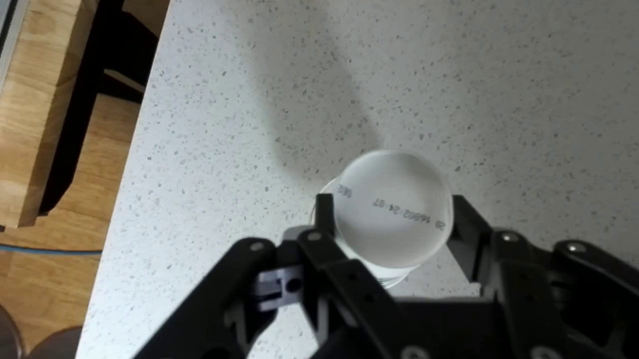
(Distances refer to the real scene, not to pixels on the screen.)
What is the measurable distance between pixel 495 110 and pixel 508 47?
5.1 cm

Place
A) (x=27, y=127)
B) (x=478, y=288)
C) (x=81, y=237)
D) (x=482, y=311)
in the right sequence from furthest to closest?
(x=81, y=237), (x=27, y=127), (x=478, y=288), (x=482, y=311)

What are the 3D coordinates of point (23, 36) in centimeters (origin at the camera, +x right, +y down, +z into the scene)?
(-39.1, -19.0, 48.1)

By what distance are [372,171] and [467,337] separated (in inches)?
3.51

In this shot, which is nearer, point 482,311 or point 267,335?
point 482,311

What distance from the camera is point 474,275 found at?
5.36 inches

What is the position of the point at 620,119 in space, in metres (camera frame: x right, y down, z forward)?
(0.228, -0.047, 0.280)

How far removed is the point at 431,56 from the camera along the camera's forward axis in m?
0.29

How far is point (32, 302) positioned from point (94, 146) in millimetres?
580

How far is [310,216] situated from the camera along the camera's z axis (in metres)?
0.29

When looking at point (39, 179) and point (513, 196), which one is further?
point (39, 179)

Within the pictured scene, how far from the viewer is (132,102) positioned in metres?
1.24

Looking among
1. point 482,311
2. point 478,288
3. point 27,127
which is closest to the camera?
point 482,311

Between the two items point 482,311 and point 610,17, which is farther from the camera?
point 610,17

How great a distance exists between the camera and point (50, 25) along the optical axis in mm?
480

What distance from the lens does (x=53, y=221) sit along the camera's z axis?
1.25 meters

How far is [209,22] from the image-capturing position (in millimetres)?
298

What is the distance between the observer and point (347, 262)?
0.10 metres

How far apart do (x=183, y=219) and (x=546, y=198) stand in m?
0.28

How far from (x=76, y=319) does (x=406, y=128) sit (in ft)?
4.66

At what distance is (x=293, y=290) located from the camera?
0.12 metres

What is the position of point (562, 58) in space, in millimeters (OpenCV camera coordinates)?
(187, -95, 284)

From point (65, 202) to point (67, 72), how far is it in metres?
0.95
